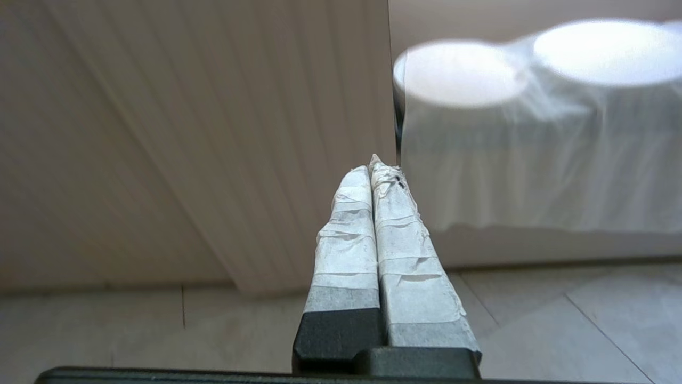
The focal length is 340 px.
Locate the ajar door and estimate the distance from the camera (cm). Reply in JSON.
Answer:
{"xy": [266, 133], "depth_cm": 60.6}

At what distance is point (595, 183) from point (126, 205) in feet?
3.193

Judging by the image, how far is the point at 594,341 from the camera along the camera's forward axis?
75.2 cm

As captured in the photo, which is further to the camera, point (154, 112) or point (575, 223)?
point (575, 223)

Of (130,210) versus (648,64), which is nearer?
(648,64)

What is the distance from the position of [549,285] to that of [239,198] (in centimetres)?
78.6

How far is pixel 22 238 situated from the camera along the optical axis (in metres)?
0.857

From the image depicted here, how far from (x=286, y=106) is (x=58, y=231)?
0.704 m

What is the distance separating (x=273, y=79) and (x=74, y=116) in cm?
37.0

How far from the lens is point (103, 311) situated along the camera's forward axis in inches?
40.03

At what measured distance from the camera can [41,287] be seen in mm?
1040

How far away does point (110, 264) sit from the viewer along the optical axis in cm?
92.7

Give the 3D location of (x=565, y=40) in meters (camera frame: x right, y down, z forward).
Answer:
(0.451, -0.315, 0.685)

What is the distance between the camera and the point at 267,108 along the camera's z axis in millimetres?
571

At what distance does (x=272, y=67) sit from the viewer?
0.522 metres

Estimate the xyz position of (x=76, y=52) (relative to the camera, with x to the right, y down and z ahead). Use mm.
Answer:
(-406, -219, 515)

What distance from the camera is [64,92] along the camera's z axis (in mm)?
563

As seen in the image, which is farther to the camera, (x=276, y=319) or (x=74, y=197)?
(x=276, y=319)
